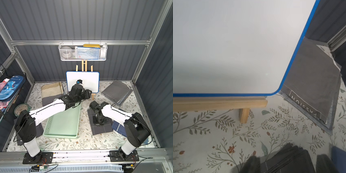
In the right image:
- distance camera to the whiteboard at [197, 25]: 16.5 centimeters
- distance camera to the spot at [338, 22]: 51.0 centimeters
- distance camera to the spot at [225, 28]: 17.3 centimeters
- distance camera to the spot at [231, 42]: 18.5 centimeters
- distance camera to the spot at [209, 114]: 30.5 centimeters
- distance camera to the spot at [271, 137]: 32.7 centimeters
